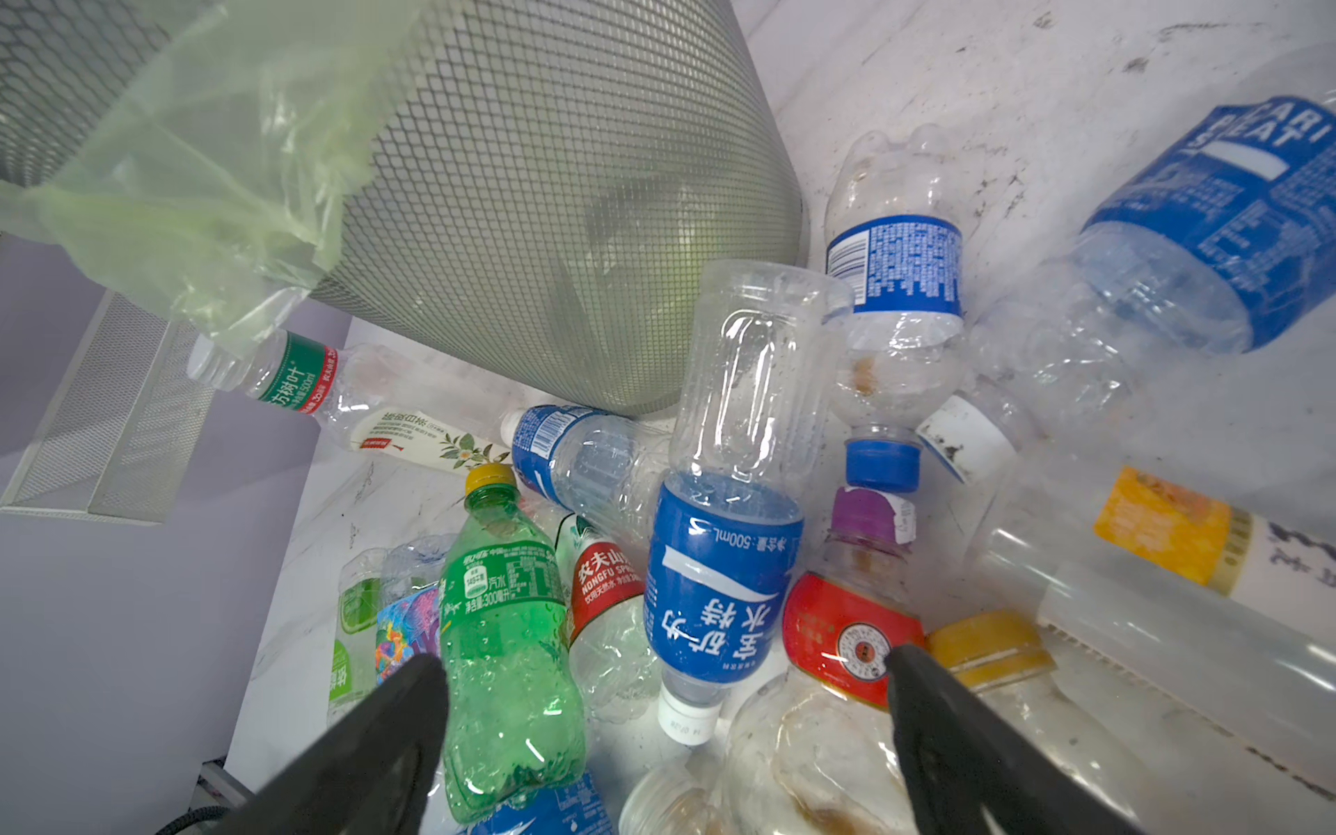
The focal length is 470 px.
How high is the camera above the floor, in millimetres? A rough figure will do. 252
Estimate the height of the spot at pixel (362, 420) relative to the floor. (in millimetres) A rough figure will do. 126
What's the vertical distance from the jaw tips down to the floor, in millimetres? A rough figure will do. 165
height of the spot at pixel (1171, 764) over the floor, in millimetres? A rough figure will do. 0
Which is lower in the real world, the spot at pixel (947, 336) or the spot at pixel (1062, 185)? spot at pixel (1062, 185)
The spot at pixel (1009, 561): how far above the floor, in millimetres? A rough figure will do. 47
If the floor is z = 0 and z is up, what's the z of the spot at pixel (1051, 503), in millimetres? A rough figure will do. 50
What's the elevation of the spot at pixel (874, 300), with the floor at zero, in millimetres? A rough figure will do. 51
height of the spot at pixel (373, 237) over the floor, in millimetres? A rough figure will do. 204
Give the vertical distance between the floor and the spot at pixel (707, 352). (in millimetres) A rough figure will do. 91
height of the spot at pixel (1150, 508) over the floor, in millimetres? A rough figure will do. 53
